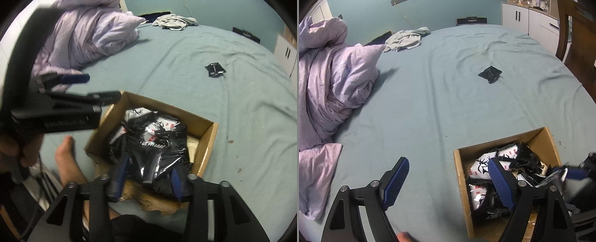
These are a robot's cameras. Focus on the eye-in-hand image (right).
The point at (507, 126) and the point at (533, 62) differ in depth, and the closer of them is the point at (507, 126).
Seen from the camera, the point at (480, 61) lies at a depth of 40 cm.
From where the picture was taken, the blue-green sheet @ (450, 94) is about 33 cm away.
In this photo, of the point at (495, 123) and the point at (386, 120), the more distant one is the point at (386, 120).
